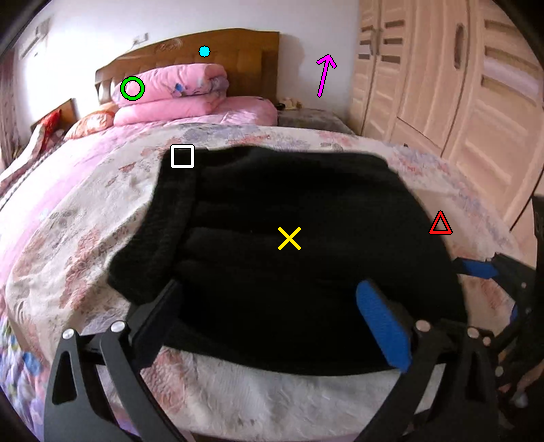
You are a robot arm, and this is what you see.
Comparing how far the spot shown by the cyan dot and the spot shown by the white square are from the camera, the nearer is the spot shown by the white square.
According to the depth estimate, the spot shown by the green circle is 82.8 cm from the camera.
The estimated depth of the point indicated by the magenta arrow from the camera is 123.4 cm.
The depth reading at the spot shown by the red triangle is 26.3 cm.
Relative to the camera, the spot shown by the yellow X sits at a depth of 14.6 cm.
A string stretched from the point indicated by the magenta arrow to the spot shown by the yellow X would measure 179.3 cm.
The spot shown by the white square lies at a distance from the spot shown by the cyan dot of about 161.2 cm.
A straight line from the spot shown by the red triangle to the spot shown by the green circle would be 146.5 cm long.
